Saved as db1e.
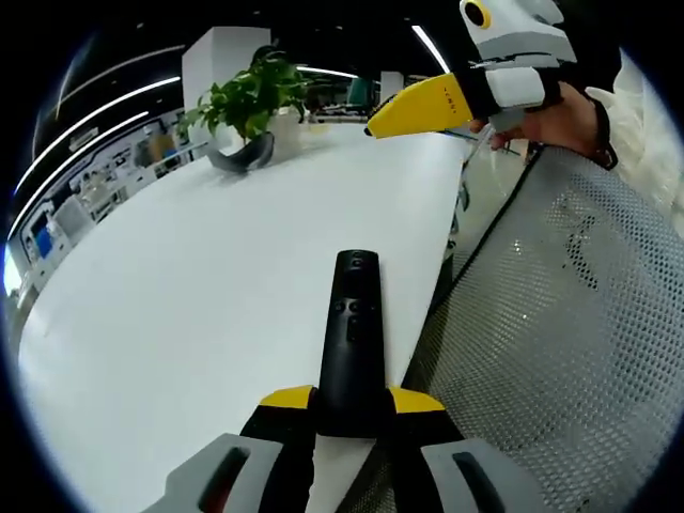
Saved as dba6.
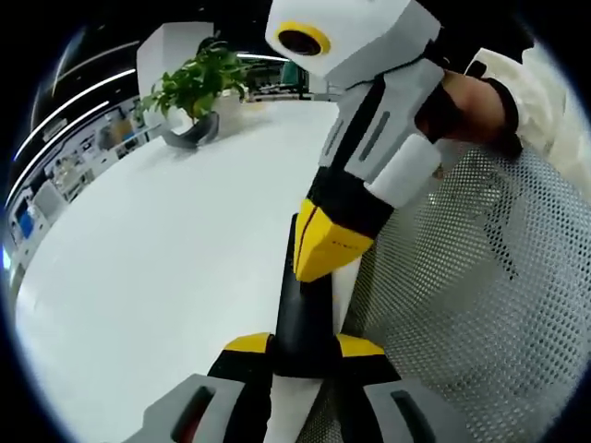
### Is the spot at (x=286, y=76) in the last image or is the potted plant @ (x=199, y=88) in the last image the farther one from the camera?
spot at (x=286, y=76) in the last image

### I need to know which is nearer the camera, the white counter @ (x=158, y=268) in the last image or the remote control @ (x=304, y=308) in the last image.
remote control

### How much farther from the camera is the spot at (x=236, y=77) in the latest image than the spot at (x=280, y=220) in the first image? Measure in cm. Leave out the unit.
16.7

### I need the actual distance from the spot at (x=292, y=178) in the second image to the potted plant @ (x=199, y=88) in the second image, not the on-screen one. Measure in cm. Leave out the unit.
43.1

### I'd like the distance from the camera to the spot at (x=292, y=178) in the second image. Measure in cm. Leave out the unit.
27.5

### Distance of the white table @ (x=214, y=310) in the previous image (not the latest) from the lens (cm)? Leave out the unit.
16.6

